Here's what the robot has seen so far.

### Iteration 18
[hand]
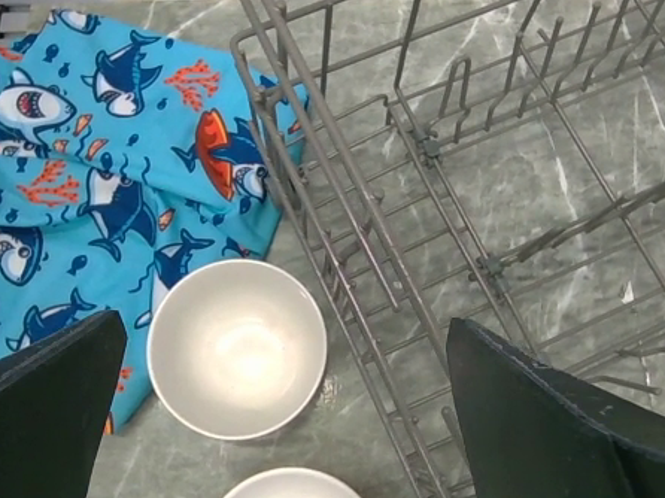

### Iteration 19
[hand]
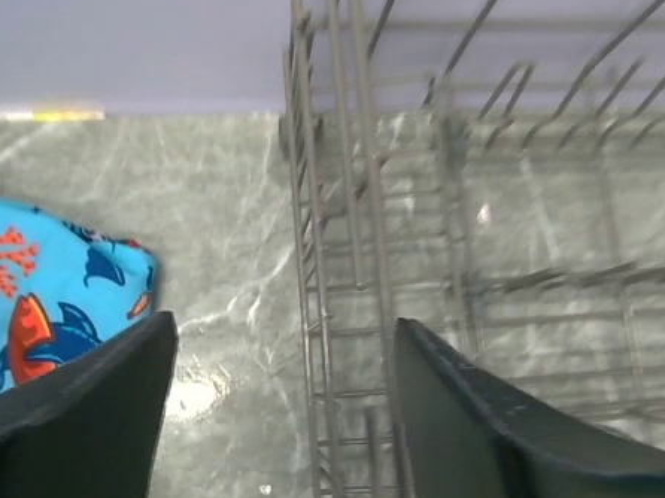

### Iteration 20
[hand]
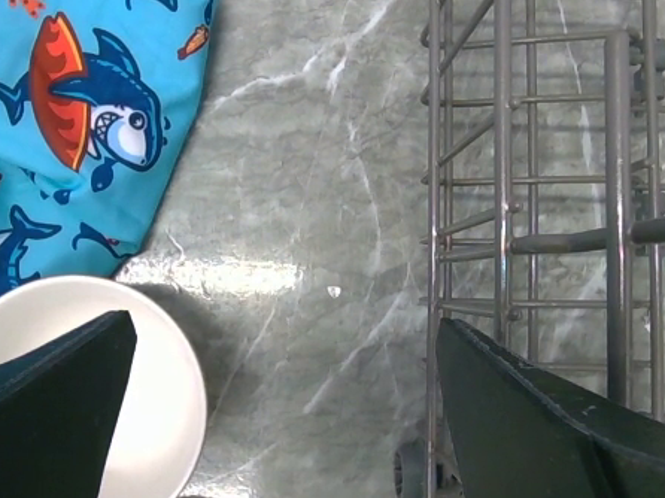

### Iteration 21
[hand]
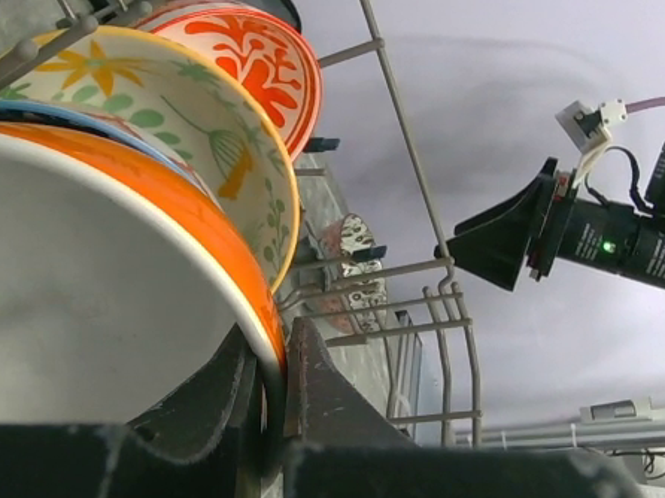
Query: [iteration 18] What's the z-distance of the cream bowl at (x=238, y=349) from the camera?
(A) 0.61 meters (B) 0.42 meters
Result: (B) 0.42 meters
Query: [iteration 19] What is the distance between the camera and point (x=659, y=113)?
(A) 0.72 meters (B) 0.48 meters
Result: (B) 0.48 meters
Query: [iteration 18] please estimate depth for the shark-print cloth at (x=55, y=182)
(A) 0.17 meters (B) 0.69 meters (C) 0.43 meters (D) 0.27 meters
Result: (C) 0.43 meters
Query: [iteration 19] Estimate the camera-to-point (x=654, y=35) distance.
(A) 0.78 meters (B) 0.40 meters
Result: (B) 0.40 meters
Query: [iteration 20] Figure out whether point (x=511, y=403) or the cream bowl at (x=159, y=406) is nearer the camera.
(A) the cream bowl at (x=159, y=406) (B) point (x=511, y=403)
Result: (B) point (x=511, y=403)
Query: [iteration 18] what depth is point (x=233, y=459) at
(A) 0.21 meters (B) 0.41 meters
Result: (B) 0.41 meters
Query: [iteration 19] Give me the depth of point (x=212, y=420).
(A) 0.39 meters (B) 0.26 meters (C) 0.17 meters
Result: (A) 0.39 meters
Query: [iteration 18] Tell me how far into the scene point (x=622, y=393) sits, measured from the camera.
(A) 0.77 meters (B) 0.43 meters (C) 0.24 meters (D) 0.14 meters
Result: (B) 0.43 meters
